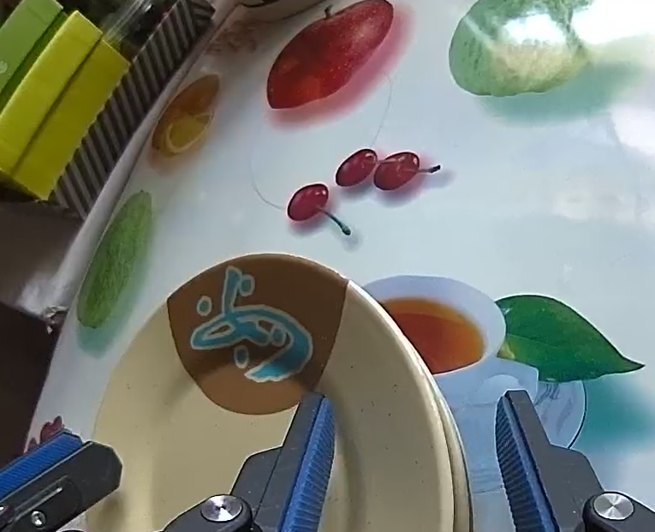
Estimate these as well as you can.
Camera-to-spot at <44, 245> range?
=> 17.1 inches
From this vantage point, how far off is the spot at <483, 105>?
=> 7.4 inches
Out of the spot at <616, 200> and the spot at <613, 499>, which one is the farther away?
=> The spot at <616, 200>
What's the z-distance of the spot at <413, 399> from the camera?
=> 4.5 inches
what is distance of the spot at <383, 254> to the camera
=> 7.2 inches
